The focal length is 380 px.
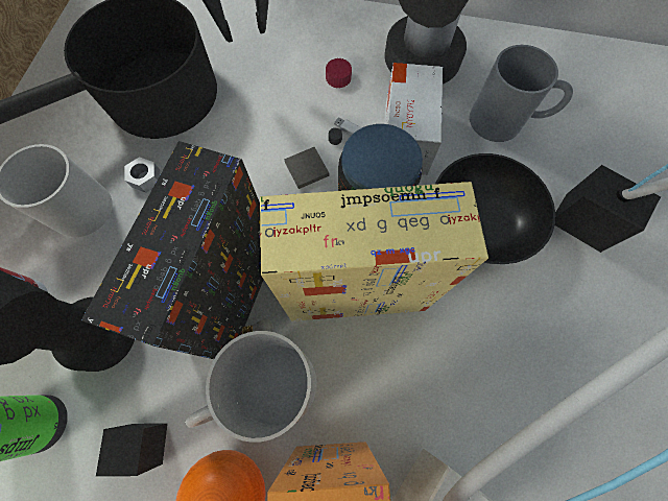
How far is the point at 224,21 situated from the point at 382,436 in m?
0.52

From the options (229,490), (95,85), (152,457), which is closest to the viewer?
(229,490)

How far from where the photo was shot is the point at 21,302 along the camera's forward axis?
0.29 m

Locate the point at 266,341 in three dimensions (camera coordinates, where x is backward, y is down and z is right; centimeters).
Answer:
(-40.6, 9.7, -7.1)

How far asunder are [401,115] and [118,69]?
0.44m

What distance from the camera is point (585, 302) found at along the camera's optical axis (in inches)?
18.65

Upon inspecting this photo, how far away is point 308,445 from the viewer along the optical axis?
0.42 meters

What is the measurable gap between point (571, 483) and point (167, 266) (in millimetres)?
462

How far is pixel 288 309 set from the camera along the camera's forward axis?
1.297ft

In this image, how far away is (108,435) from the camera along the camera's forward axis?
14.66 inches

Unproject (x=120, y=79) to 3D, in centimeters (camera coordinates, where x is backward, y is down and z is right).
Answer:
(-58.5, -26.1, -32.6)

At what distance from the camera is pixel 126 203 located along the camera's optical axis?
520mm

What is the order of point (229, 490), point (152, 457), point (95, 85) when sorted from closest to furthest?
point (229, 490) < point (152, 457) < point (95, 85)

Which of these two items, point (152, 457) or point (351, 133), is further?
point (351, 133)

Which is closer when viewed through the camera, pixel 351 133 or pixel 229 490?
pixel 229 490

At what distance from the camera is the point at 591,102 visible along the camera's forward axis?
22.63 inches

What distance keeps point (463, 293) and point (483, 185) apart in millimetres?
152

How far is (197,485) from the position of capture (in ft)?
1.13

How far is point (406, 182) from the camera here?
1.192 feet

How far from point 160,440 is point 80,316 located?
0.510 ft

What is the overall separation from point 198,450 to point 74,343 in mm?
172

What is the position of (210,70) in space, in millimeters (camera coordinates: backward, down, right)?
(-548, -258, -177)

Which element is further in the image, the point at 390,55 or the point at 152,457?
the point at 390,55
